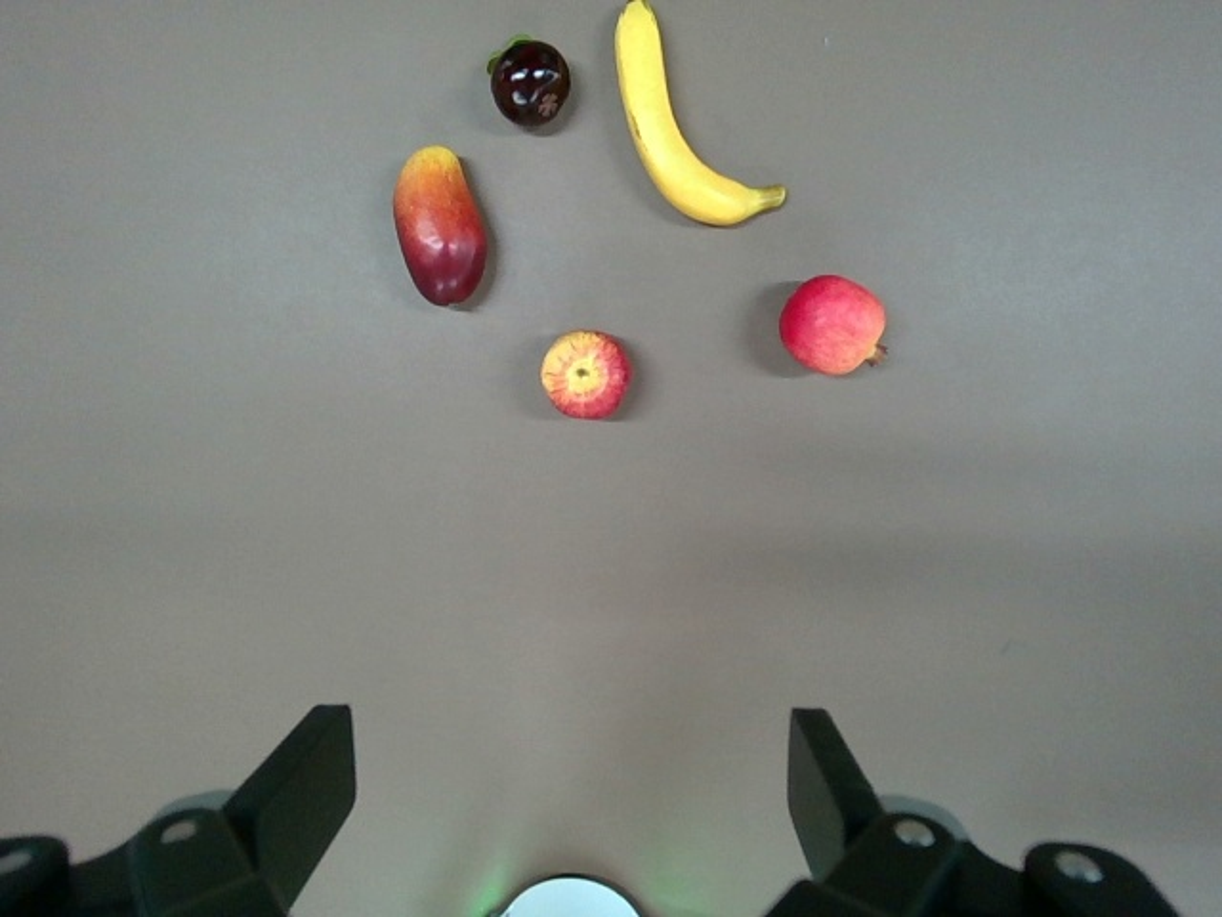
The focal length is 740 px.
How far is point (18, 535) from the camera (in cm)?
67.9
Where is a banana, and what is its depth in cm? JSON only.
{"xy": [701, 191], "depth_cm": 57.5}
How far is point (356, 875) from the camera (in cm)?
73.1
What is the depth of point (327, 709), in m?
0.145
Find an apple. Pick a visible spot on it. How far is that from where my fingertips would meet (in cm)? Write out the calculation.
Where the fingertips would meet: at (570, 746), depth ≈ 16.4 cm
Apple: at (587, 371), depth ≈ 57.3 cm
Ahead = object depth − fingertip depth = 57.3 − 16.4 = 40.9 cm
Right of the fingertips ≈ -1.3 cm
Down from the fingertips ≈ -13.6 cm
Total distance = √(ahead² + right² + down²) = √(40.9² + (-1.3)² + (-13.6)²) = 43.1 cm
